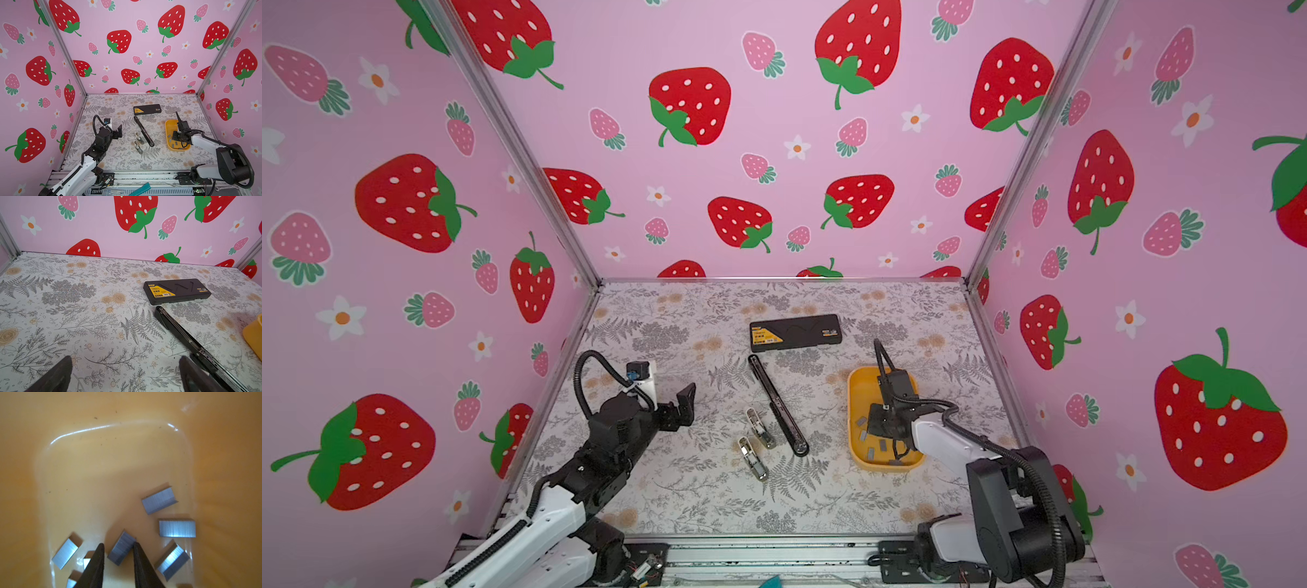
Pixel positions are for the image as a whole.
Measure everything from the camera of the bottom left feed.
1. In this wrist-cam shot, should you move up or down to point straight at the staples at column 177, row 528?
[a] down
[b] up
[b] up
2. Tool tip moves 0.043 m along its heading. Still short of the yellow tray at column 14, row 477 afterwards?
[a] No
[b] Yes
[a] No
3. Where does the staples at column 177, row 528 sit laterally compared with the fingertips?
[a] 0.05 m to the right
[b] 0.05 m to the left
[a] 0.05 m to the right
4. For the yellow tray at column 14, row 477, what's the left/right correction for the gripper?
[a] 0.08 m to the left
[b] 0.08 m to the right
[a] 0.08 m to the left
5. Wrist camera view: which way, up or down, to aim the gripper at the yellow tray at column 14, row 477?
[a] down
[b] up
[b] up
